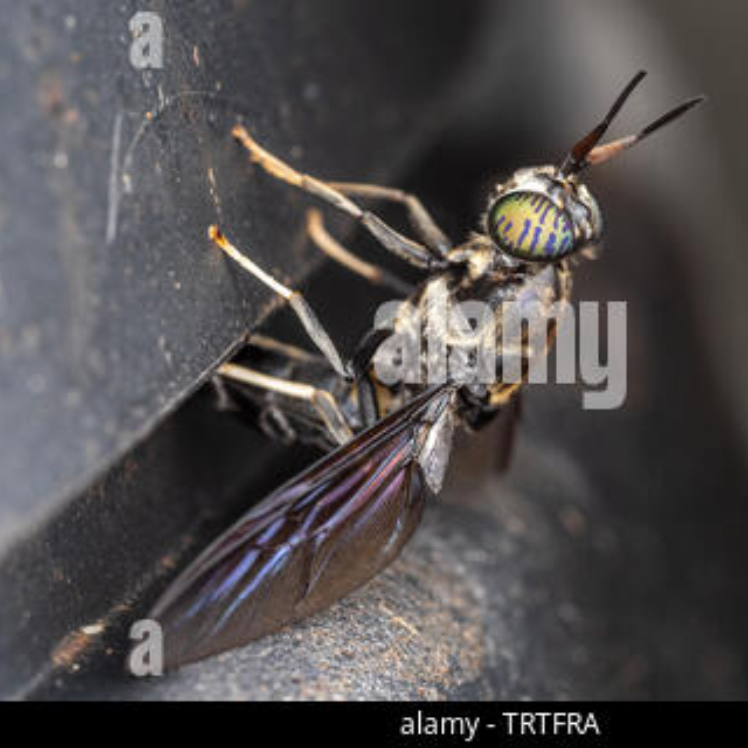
The black soldier fly is at a depth of 5.3 centimeters.
The longest visible dimension of the black soldier fly is 2.0 centimeters.
